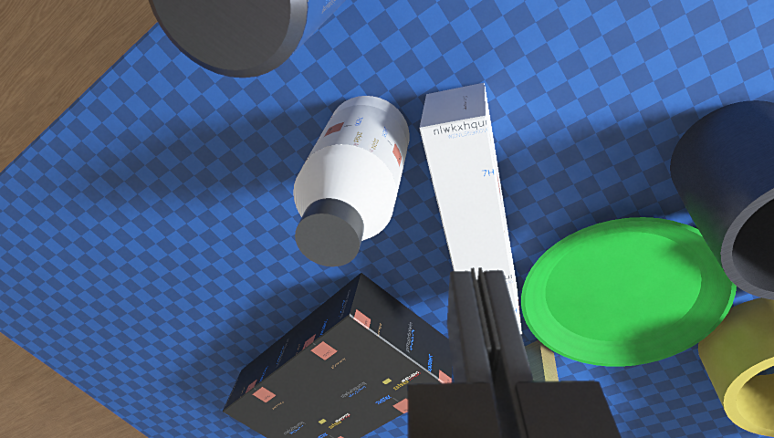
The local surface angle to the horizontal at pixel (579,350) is 32 deg.
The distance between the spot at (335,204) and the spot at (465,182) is 8.2 cm.
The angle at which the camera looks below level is 55 deg.
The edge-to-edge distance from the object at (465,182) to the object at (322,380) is 5.0 cm.
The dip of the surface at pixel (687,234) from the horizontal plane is 32 deg.
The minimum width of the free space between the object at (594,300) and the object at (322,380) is 6.5 cm.
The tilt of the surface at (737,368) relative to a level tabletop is 90 deg.
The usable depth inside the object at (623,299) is 0.9 cm.
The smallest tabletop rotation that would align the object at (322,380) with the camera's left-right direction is 48 deg.
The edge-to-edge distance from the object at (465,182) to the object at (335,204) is 1.6 cm.
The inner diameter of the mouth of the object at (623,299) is 13.3 cm.
